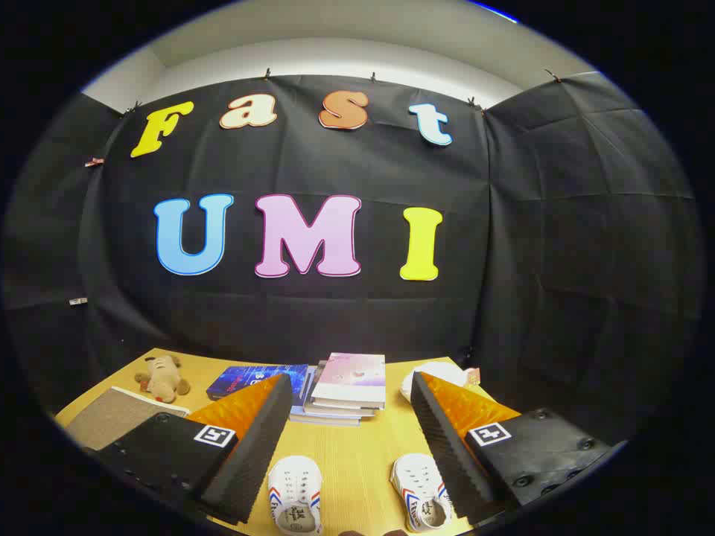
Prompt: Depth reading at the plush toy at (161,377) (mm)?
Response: 437

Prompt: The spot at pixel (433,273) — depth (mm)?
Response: 927

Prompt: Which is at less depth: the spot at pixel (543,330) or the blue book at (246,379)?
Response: blue book at (246,379)

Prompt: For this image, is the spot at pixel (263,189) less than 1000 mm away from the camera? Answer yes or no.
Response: yes

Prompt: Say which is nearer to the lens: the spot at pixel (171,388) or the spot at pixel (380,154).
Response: spot at pixel (171,388)

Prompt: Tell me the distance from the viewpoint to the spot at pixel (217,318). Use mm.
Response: 776

